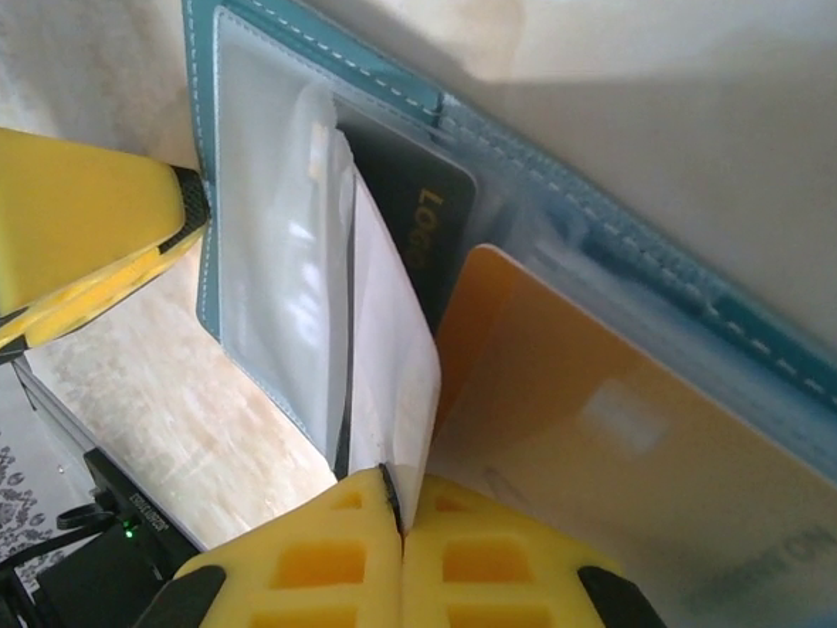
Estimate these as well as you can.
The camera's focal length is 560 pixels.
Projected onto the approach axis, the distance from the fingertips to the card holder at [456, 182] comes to 1.4 cm.
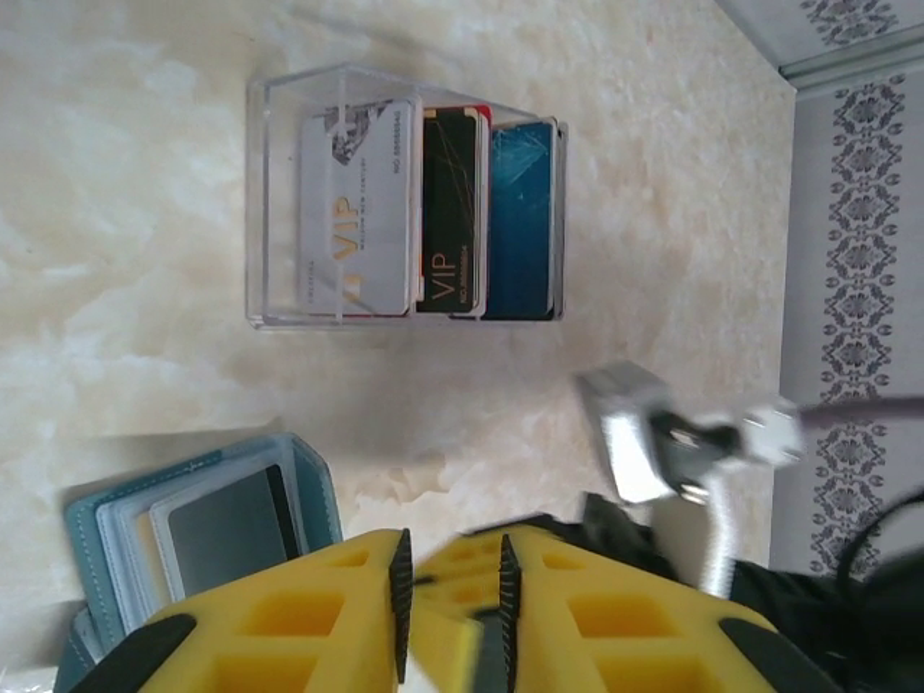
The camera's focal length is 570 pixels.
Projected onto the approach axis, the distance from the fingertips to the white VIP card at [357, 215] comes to 17.1 cm.
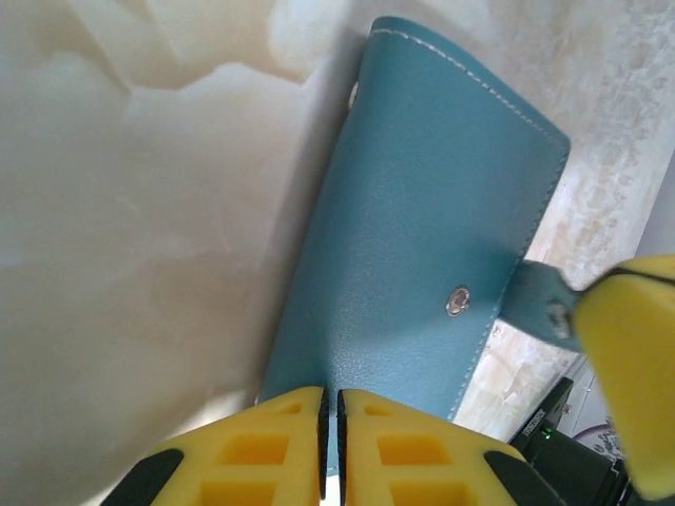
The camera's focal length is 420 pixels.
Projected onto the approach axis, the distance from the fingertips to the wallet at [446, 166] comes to 2.6 cm.
